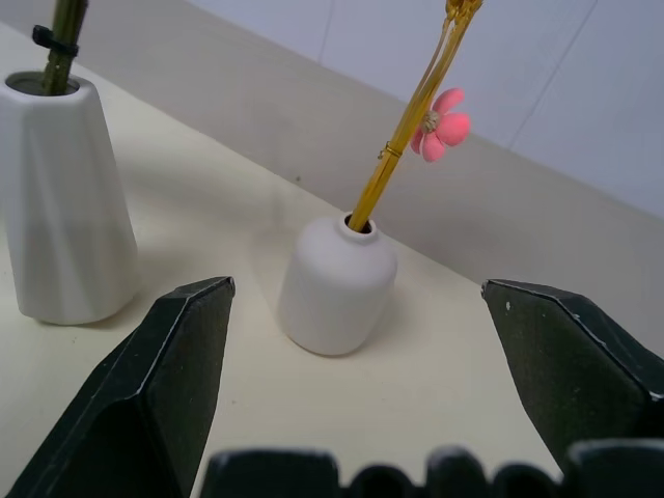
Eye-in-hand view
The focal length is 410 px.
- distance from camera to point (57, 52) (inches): 7
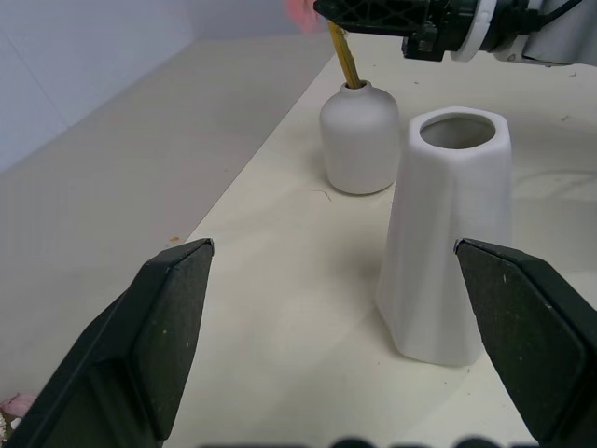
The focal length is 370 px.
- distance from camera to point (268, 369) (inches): 9
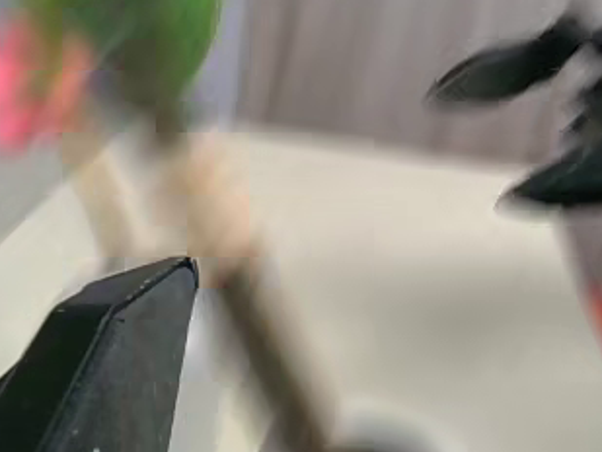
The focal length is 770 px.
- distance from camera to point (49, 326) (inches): 3
